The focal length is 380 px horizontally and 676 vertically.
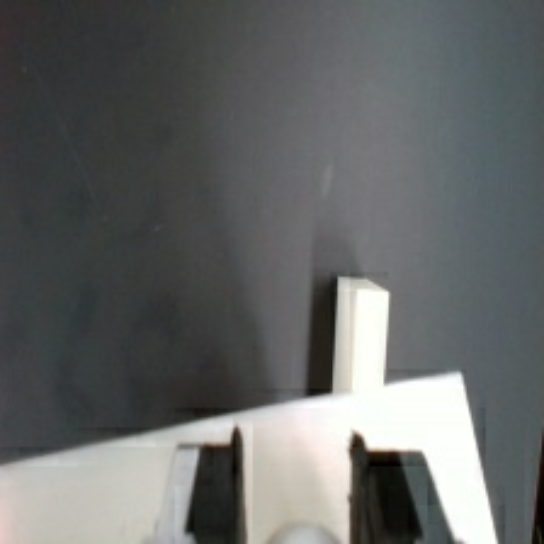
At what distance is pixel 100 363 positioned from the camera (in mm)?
223

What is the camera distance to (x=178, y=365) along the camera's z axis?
0.234 m

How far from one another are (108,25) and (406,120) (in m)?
0.187

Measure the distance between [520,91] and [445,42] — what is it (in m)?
0.066

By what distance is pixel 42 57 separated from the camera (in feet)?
0.672

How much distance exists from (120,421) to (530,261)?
298mm

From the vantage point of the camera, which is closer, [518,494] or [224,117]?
[224,117]

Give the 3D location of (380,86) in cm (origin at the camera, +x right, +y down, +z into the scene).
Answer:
(6.8, -6.7, 25.2)

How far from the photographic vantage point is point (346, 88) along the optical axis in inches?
9.72

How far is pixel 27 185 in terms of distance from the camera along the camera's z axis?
0.208m

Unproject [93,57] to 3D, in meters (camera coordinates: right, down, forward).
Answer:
(-0.100, -0.065, 0.211)

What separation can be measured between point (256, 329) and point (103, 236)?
0.095m

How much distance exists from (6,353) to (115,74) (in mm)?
105

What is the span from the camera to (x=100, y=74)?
8.36 inches

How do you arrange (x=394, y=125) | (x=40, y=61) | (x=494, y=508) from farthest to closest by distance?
(x=494, y=508), (x=394, y=125), (x=40, y=61)

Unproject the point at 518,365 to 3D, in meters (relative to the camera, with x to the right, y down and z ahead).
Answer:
(0.187, 0.042, 0.297)

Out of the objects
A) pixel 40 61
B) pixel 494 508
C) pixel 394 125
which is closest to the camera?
pixel 40 61

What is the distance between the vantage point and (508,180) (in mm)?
282

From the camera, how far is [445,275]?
0.275 metres

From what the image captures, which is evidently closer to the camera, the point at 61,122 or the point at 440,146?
the point at 61,122

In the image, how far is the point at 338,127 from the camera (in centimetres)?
24.8

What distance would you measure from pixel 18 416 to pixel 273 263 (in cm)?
15.3
